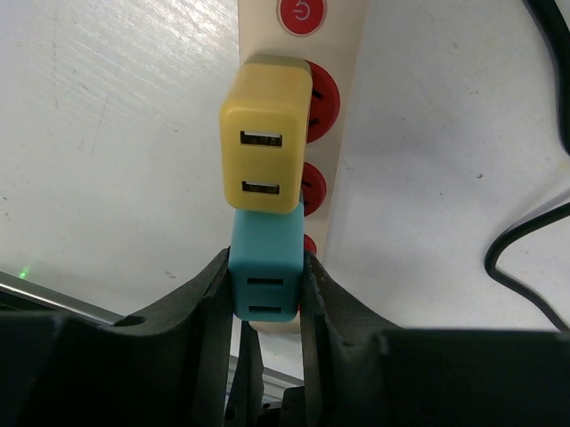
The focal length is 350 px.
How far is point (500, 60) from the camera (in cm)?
15.6
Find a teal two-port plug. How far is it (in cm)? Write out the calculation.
Pixel: (265, 251)
Edge pixels: (229, 262), (303, 262)
Size in pixels = 303 - 229 = 74 px
Actual size: about 2.5 cm
Distance = focal length * actual size / size in pixels = 350 * 2.5 / 74 = 11.8 cm
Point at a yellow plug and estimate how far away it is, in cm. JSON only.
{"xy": [264, 115], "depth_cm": 9.8}
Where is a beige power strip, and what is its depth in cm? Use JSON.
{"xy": [319, 31], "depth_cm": 12.3}
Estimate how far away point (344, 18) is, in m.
0.120
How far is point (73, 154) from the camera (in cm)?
20.0
